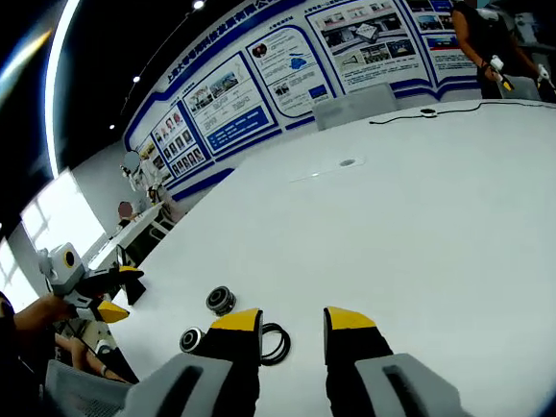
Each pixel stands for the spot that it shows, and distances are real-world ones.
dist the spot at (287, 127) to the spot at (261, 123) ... 0.33 meters
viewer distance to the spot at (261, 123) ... 2.31 meters
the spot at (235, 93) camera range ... 2.15 meters
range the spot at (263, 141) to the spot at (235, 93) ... 0.72 meters
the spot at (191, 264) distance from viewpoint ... 0.42 meters
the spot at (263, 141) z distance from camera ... 2.46 meters
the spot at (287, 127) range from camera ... 2.24 meters
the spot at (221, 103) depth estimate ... 2.29 meters
